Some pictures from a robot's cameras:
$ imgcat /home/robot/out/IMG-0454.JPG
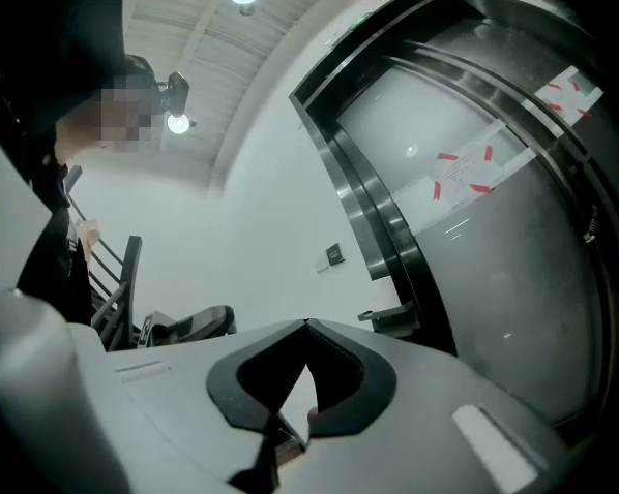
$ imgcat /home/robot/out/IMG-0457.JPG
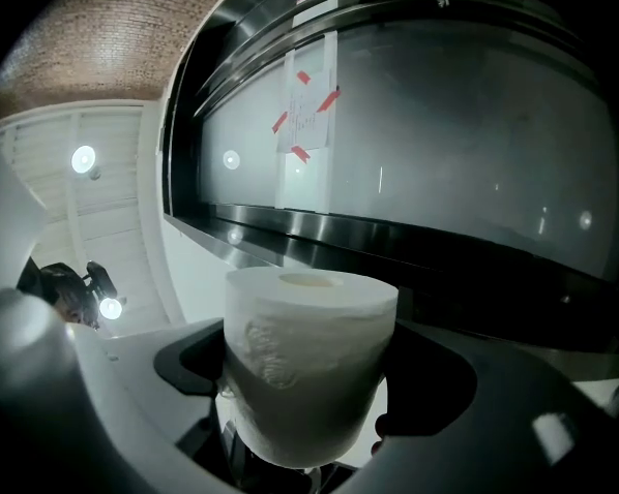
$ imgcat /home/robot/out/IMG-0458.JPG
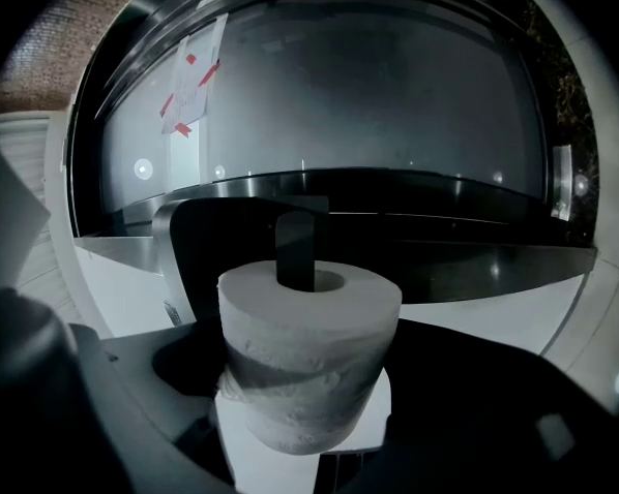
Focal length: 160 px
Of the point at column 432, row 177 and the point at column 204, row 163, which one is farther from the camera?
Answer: The farther one is the point at column 204, row 163.
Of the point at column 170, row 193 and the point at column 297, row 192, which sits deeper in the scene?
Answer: It would be the point at column 170, row 193.
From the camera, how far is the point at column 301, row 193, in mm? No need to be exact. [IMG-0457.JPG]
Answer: That's 547 mm.
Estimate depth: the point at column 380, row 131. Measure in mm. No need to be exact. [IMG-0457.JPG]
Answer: It's roughly 347 mm from the lens.
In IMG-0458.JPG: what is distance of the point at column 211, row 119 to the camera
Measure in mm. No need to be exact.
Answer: It's roughly 339 mm from the lens.
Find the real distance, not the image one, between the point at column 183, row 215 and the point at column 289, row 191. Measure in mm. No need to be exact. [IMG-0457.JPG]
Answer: Roughly 1146 mm.
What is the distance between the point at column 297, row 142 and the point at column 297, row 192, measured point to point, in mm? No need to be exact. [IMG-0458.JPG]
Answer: Close to 123 mm.
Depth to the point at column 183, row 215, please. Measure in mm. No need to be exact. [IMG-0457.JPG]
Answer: 1126 mm from the camera.
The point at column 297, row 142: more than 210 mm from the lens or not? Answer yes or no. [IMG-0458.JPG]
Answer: yes
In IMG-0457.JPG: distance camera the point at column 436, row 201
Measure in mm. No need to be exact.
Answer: 316 mm from the camera.
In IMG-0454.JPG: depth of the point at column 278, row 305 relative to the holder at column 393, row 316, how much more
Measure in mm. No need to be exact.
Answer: Something like 610 mm.
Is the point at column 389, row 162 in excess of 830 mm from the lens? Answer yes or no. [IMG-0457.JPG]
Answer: no
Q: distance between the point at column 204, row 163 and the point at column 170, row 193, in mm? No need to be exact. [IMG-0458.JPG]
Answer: Somewhere around 185 mm.
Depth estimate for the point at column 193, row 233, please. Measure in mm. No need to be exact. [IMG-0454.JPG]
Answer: Roughly 3122 mm.
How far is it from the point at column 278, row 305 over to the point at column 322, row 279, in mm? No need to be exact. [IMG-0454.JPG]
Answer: roughly 465 mm
